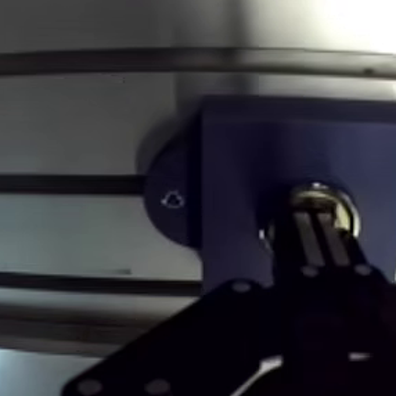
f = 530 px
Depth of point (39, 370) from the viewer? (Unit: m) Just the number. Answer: 0.24
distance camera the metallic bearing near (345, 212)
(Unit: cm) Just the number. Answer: 17
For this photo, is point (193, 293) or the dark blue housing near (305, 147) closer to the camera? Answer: dark blue housing near (305, 147)
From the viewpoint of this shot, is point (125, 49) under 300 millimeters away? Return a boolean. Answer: true
